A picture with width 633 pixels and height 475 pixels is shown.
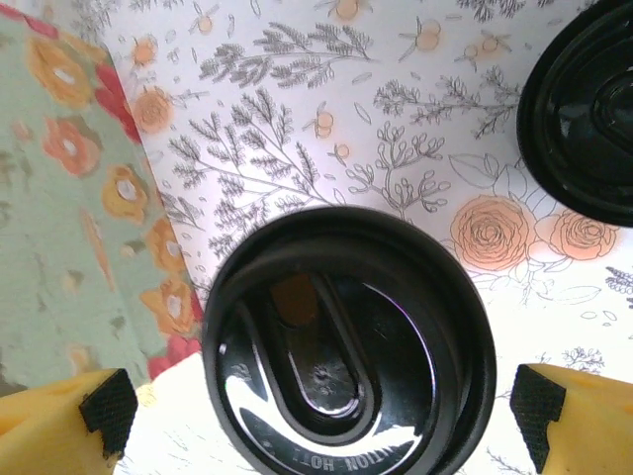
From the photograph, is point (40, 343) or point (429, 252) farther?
point (40, 343)

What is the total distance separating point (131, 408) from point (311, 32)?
0.667 feet

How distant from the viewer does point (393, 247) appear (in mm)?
108

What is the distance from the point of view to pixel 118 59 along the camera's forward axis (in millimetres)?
259

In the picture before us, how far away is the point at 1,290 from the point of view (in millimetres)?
149

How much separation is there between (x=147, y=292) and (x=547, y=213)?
0.712 ft

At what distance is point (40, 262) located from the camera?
167mm

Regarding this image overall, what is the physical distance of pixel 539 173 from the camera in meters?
0.163

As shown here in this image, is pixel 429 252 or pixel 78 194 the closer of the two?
pixel 429 252

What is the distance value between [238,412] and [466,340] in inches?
2.83

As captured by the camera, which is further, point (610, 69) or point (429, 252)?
point (610, 69)

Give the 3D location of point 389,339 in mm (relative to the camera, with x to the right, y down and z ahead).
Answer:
(18, 27, 101)

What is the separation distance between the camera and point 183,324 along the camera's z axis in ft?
0.775

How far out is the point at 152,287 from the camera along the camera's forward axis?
0.738 feet

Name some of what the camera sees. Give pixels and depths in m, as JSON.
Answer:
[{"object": "round black plastic lid", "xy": [345, 341], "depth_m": 0.104}]

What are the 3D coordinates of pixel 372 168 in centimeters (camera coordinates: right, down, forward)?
(2.9, -3.8, 21.2)

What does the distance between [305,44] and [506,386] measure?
21.6 cm

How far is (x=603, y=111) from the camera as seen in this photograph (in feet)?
0.526
